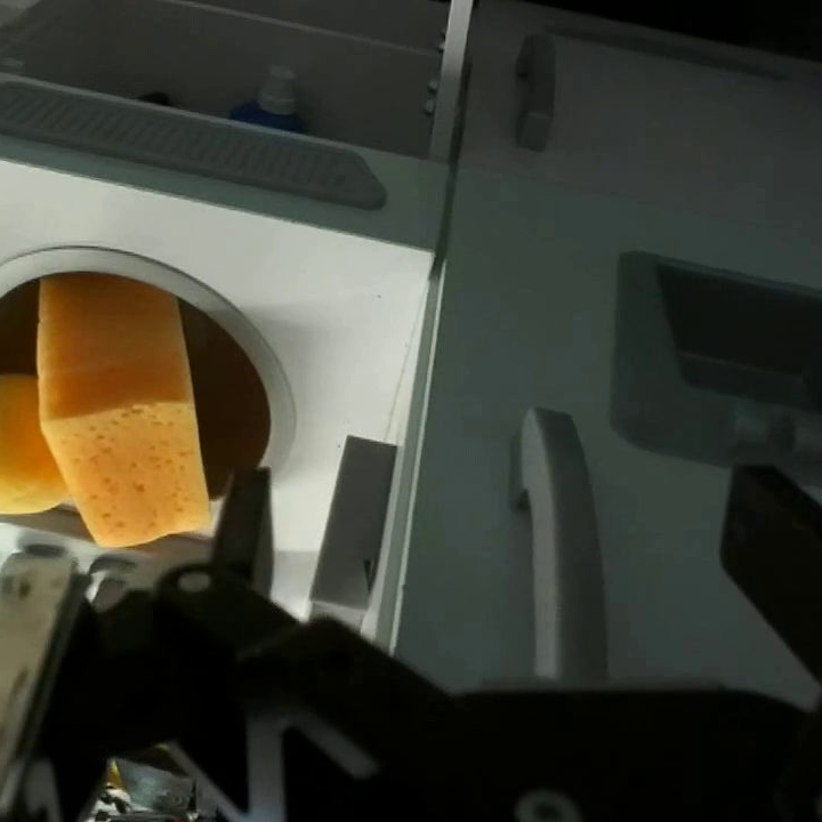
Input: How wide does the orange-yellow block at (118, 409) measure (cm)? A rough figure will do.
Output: 6 cm
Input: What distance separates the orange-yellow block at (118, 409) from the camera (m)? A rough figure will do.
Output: 0.32 m
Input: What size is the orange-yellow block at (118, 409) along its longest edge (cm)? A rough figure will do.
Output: 12 cm
